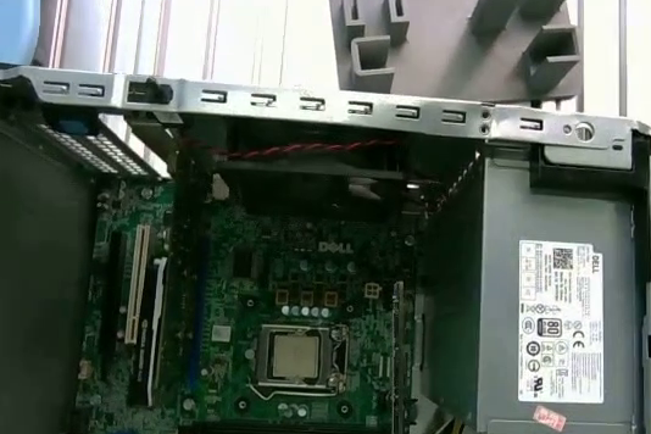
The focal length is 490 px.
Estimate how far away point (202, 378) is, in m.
0.354
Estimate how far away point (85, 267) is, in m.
0.352
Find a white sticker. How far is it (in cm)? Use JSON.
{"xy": [561, 273], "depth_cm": 23.5}
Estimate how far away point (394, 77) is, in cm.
40.0
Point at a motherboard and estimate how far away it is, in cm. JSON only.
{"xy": [244, 343], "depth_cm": 35.8}
